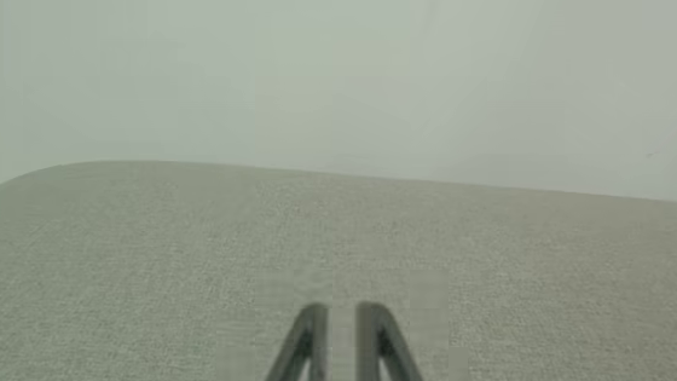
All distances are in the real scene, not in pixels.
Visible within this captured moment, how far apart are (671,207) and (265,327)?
34.9 centimetres

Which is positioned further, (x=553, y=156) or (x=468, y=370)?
(x=553, y=156)

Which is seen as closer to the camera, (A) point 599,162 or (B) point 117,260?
(B) point 117,260

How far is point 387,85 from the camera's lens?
0.603m

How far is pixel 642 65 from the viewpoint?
58.9cm

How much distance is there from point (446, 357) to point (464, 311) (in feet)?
0.123

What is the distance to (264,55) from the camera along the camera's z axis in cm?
59.7

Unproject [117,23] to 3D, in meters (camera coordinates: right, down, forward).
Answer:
(-0.217, -0.162, 0.592)

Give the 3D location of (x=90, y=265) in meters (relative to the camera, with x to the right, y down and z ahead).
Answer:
(-0.138, 0.042, 0.319)

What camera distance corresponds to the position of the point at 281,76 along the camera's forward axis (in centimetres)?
60.3

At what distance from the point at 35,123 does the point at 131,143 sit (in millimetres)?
104

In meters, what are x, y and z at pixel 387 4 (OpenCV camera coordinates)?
(0.044, -0.173, 0.577)

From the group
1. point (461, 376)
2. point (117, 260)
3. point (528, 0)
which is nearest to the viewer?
point (461, 376)

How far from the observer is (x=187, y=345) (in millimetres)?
259

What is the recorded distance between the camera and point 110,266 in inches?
12.54

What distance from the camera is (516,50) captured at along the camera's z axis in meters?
0.587

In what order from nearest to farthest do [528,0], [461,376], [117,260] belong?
[461,376]
[117,260]
[528,0]

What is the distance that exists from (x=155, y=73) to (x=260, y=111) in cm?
11.2

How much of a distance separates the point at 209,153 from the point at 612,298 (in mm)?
443

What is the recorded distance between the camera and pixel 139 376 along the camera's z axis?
0.787ft

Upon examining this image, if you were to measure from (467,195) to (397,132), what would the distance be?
0.199 meters

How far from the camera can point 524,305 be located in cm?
29.5
